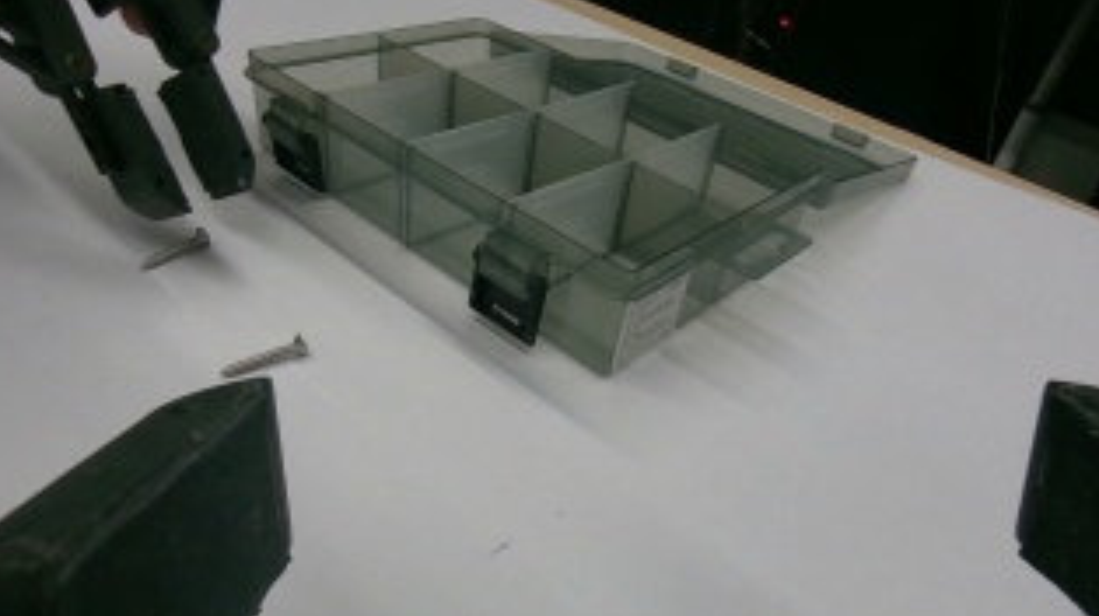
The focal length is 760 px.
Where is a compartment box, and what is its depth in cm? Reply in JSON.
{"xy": [589, 176], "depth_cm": 26.0}
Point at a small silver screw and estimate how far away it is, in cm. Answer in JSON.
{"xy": [295, 348], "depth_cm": 22.6}
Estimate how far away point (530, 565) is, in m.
0.181
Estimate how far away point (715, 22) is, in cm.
177.5
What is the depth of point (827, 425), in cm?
24.1
